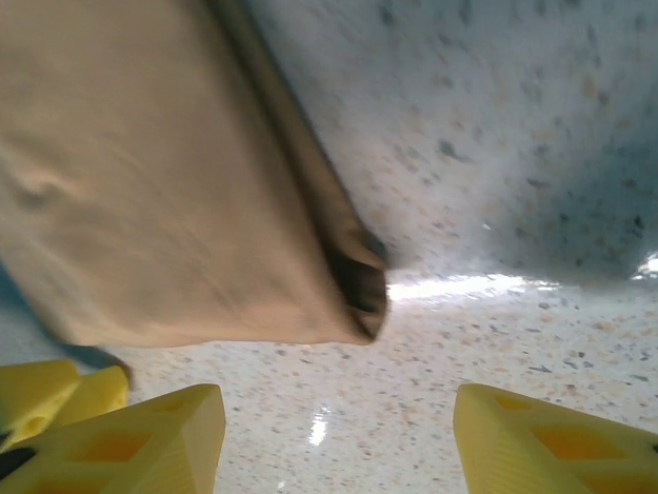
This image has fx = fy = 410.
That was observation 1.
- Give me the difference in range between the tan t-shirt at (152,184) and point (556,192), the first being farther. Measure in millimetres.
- about 40 millimeters
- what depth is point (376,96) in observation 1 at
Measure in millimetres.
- about 96 millimeters
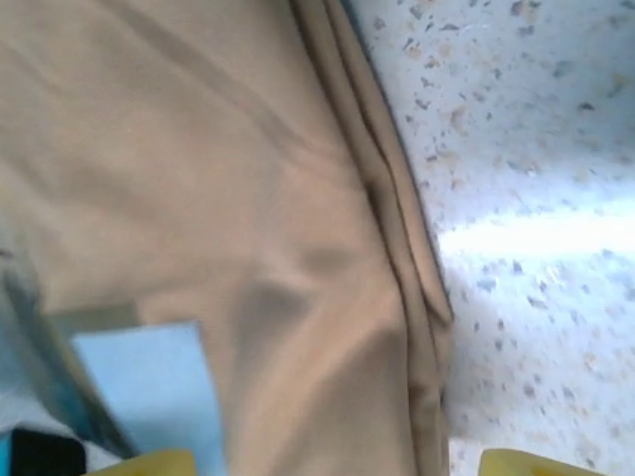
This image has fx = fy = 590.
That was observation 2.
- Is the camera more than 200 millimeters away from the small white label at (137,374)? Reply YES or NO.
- NO
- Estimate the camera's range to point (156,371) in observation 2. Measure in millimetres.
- about 165 millimeters
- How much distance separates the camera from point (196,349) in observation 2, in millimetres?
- about 155 millimeters
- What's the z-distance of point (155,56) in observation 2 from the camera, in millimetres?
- about 124 millimeters
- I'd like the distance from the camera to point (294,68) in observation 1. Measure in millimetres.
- about 101 millimeters
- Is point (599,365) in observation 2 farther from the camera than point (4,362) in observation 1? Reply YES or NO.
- NO
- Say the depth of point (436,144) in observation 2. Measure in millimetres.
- about 125 millimeters
